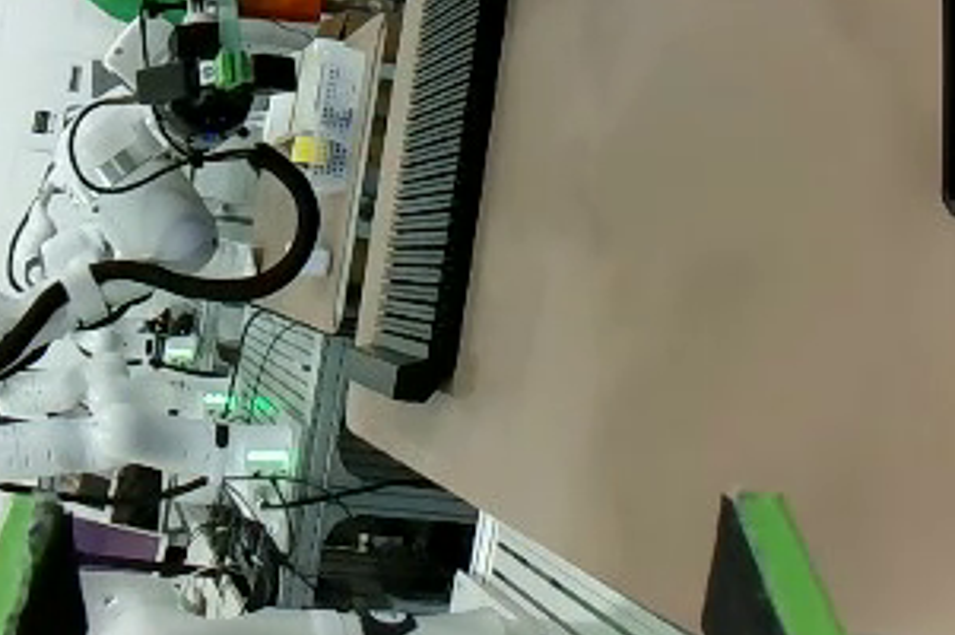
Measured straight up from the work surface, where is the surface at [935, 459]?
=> About 0.0 inches
